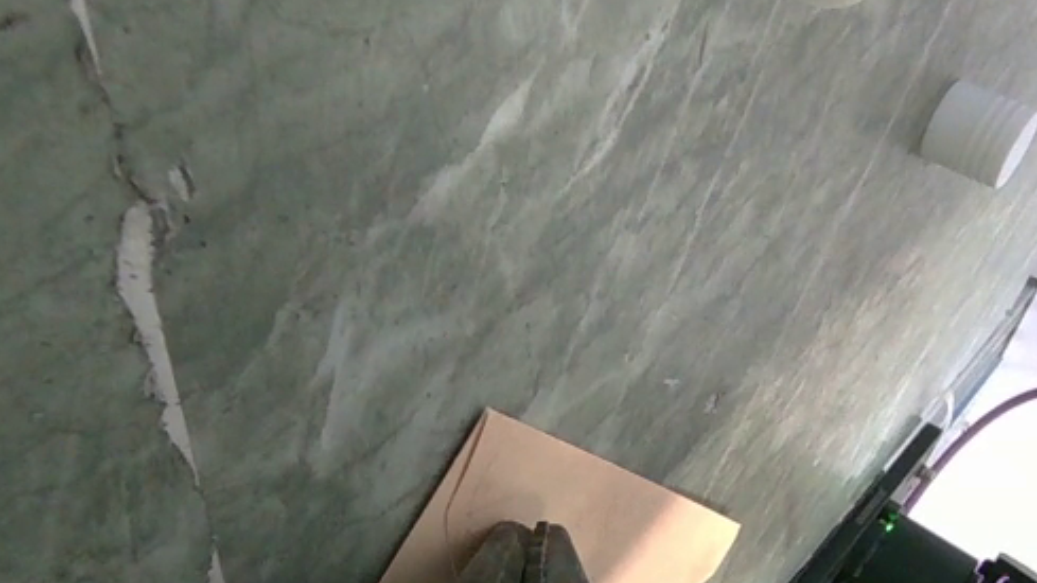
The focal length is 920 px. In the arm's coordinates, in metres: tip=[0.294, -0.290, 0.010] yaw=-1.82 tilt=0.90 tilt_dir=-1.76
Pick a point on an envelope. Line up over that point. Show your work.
Envelope: at (635, 531)
Going straight down, the gripper lands at: (511, 525)
Gap right in the picture ~ 0.040 m
Gap up in the picture ~ -0.044 m
Picture right, in the arm's axes = (cos(yaw), sin(yaw)) = (cos(-1.82), sin(-1.82)) = (-0.247, -0.969)
Picture up, in the arm's axes = (-sin(yaw), cos(yaw)) = (0.969, -0.247)
Move = gap right * picture right + gap up * picture up = 0.040 * (-0.247, -0.969) + (-0.044) * (0.969, -0.247) = (-0.053, -0.028) m
Target = tip + move = (0.294, -0.290) + (-0.053, -0.028) = (0.241, -0.318) m
Length of the move = sqrt((-0.053)**2 + (-0.028)**2) = 0.060 m
Lined up before moving (within 0.02 m)? 0.060 >= 0.02, so no
